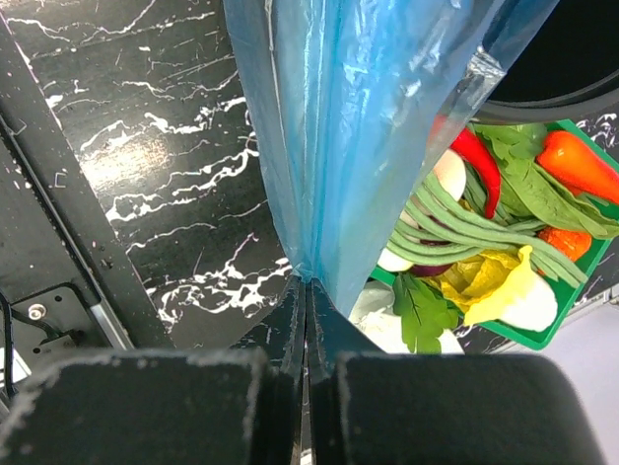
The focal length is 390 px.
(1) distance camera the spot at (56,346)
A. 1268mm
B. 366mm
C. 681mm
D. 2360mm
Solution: B.
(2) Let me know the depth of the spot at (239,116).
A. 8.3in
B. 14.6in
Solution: B.
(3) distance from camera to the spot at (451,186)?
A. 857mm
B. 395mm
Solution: B.
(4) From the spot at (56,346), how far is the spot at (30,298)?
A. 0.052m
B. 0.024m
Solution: A.
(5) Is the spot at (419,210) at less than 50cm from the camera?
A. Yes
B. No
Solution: A.
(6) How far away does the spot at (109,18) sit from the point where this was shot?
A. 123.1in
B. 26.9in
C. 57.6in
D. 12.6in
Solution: D.
